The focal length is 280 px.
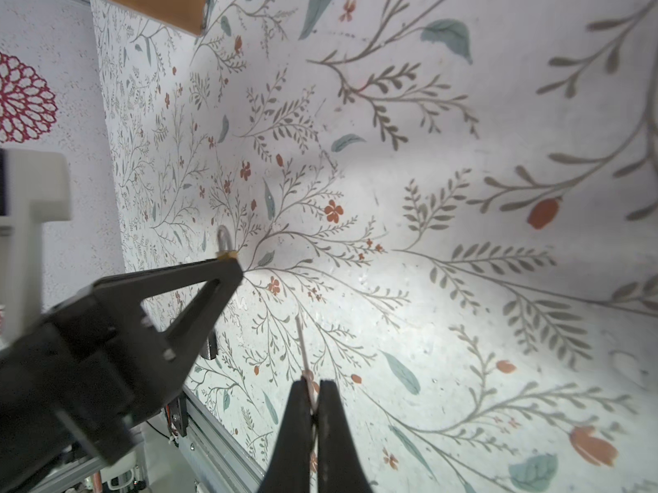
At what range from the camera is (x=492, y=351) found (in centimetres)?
12.3

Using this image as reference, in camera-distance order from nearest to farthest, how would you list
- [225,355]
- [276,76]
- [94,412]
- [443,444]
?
[94,412]
[443,444]
[276,76]
[225,355]

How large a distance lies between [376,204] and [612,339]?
0.330 feet

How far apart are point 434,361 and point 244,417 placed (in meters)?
0.24

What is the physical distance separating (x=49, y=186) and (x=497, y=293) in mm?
213

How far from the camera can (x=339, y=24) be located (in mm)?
151

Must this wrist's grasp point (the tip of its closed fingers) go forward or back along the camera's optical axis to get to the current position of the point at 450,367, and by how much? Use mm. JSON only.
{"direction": "forward", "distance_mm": 41}

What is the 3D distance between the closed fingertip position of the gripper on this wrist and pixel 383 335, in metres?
0.07

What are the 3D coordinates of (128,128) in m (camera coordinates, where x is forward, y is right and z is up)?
(0.468, -0.357, 0.197)

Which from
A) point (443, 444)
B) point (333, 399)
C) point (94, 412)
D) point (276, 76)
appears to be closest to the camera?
point (333, 399)

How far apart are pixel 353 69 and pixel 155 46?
33.8cm

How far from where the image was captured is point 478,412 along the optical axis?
130mm

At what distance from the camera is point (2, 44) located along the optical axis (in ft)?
1.70

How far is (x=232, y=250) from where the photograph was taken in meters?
0.26

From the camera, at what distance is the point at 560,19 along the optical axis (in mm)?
94

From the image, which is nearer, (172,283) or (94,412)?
(94,412)

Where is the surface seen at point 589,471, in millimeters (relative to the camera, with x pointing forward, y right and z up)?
(107, 94, -76)

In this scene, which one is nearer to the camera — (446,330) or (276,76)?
(446,330)

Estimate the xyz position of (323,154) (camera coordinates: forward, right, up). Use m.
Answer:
(0.172, -0.004, 0.055)

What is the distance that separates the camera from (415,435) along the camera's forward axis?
6.09 inches

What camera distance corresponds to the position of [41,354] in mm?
102

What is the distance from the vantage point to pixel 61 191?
13.3cm

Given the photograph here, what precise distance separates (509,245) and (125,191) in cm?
65.6

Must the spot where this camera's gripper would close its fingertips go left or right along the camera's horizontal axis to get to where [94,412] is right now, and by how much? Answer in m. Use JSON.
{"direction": "left", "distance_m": 0.092}

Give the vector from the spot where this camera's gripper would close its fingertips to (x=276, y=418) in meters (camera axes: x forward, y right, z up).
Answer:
(0.154, -0.041, -0.096)
